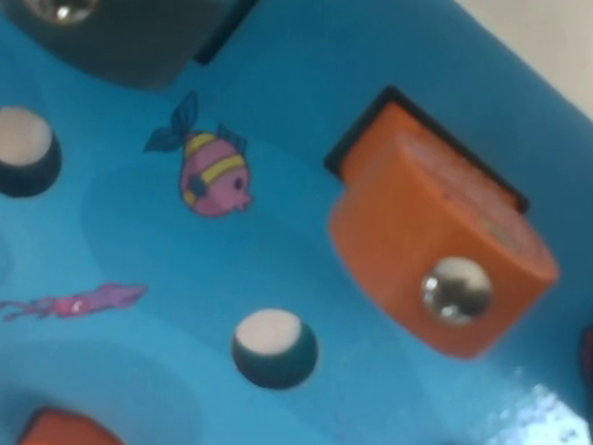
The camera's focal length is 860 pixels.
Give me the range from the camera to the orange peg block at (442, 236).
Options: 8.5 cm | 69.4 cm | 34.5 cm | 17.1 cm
8.5 cm
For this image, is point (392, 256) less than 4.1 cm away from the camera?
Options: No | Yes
No
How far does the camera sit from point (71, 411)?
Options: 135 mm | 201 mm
135 mm
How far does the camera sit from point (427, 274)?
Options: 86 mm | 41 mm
86 mm
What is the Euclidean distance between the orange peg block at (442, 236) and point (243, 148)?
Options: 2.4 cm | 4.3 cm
4.3 cm
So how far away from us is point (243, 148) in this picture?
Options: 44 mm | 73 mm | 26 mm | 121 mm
121 mm
